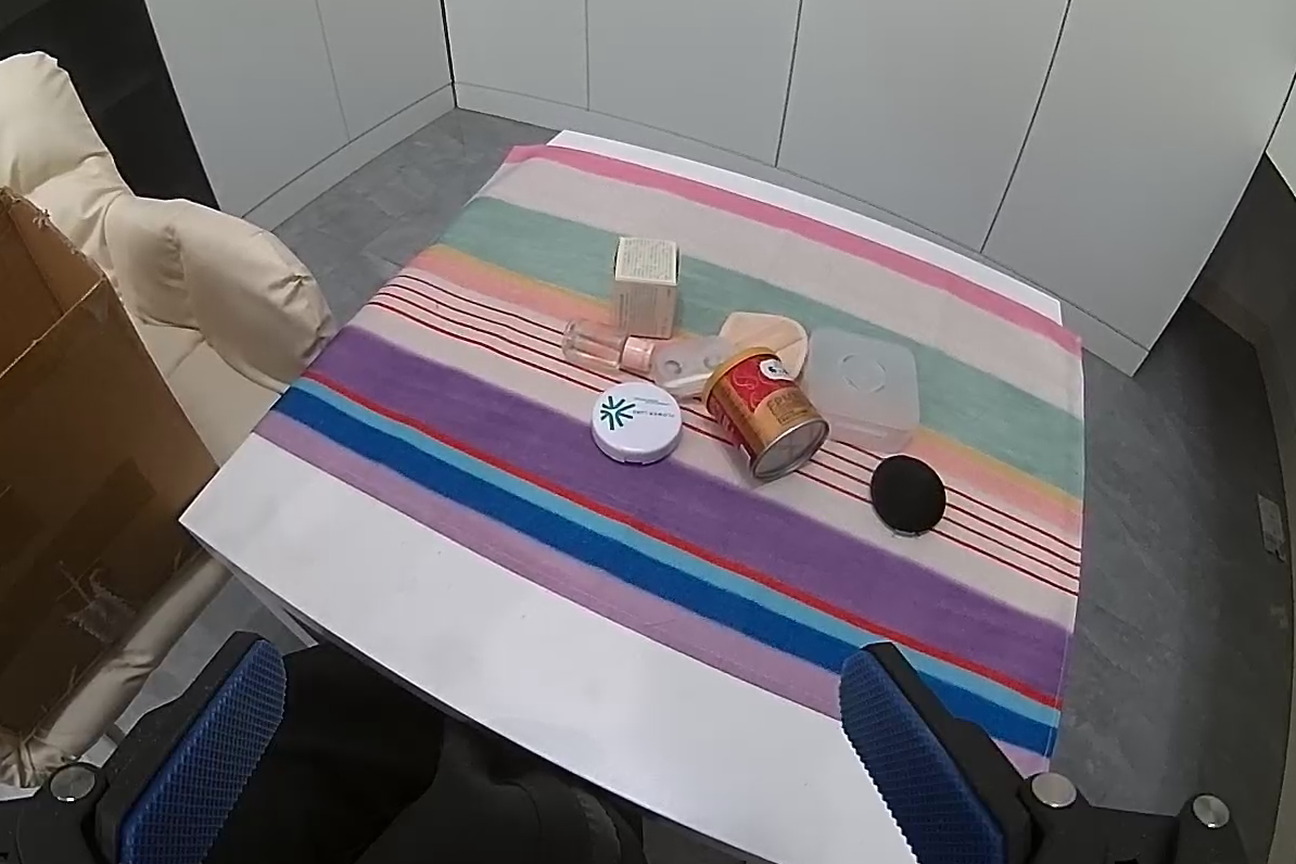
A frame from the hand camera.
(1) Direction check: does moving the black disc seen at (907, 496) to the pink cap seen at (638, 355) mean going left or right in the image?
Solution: left
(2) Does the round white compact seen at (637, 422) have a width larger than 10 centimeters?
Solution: nope
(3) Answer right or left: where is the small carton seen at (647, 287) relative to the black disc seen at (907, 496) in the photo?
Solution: left
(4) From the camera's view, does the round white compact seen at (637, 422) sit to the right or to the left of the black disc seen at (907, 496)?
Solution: left
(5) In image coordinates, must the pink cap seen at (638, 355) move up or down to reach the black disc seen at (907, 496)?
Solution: down
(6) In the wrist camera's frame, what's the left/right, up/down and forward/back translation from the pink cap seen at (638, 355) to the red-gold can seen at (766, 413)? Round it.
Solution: right: 7 centimeters, down: 4 centimeters, back: 7 centimeters
